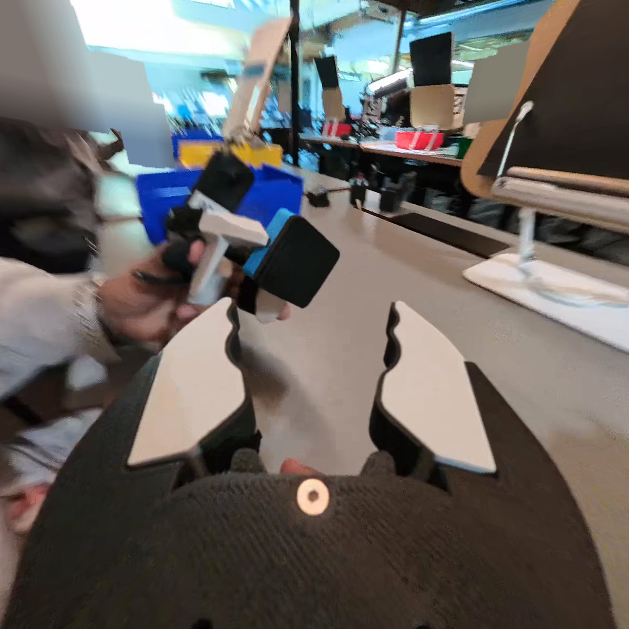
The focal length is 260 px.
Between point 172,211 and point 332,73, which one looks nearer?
point 172,211

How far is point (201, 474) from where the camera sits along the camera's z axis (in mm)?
64

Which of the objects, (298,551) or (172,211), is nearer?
(298,551)

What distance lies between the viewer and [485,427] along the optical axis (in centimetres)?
6.8

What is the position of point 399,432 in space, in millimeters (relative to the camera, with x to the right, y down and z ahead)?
(22, 30, 68)

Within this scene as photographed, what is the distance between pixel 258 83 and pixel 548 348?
4.210ft

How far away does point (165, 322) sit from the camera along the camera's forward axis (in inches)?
9.38

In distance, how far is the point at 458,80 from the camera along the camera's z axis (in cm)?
491.3

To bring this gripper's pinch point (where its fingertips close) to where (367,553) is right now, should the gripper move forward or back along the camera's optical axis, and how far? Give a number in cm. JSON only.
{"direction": "back", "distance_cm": 10.2}

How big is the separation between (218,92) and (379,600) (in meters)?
6.584

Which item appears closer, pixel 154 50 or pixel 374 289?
pixel 374 289

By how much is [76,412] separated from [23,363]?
0.259 ft

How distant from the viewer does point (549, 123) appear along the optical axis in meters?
0.299

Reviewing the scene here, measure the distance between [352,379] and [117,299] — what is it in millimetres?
220

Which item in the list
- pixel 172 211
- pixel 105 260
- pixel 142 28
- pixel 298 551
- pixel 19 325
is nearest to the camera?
pixel 298 551

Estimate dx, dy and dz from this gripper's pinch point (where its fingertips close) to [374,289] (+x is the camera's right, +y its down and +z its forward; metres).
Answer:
(0.089, -0.031, 0.246)

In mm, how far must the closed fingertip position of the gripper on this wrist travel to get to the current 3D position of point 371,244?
418

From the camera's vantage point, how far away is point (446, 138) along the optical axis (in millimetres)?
2045

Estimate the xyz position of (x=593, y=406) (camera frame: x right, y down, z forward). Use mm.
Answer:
(250, 82, 236)

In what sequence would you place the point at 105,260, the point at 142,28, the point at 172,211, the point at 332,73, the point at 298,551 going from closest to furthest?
the point at 298,551 → the point at 172,211 → the point at 105,260 → the point at 332,73 → the point at 142,28

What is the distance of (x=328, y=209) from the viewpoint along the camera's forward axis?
70.5 cm

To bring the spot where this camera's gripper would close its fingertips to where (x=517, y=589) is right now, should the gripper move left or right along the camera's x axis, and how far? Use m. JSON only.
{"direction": "right", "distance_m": 0.031}

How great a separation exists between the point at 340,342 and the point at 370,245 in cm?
29.0

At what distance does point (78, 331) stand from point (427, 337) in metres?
0.280

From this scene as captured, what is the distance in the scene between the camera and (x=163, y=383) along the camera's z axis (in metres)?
0.078

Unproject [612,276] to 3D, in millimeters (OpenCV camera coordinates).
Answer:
(487, -61, 431)

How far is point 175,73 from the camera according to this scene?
15.185 feet
